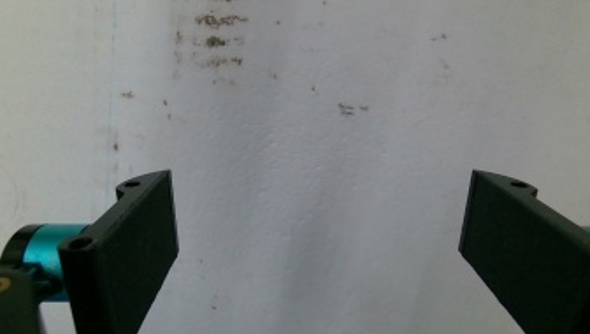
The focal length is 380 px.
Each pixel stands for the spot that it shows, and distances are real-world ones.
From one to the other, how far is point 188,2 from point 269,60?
0.055 m

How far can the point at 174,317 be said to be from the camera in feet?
0.783

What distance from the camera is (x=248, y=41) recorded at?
0.690 feet

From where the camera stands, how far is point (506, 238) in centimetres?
8.9

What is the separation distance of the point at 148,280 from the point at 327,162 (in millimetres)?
141

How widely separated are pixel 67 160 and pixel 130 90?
61mm

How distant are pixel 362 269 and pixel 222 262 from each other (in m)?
0.085

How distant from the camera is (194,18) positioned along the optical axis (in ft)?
0.695

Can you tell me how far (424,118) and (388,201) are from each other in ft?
0.159

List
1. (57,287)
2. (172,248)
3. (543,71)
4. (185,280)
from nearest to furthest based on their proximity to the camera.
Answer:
(57,287)
(172,248)
(543,71)
(185,280)

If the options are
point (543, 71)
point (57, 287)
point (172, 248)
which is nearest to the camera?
point (57, 287)

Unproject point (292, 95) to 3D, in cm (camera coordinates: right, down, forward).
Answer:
(-0.2, -3.9, 21.2)

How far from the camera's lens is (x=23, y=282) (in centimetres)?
6.4

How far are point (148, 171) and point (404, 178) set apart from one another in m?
0.149

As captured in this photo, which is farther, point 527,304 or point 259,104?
point 259,104

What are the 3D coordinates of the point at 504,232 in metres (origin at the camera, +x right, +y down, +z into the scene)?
(0.049, 0.016, 0.090)

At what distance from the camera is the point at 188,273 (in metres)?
0.233

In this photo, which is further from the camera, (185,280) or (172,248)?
(185,280)

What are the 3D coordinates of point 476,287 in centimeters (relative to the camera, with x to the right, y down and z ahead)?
(10.3, 6.9, 21.6)

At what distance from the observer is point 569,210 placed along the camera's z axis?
205mm

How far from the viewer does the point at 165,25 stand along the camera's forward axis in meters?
0.214

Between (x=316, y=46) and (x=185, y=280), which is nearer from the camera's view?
(x=316, y=46)

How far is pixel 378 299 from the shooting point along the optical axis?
223mm
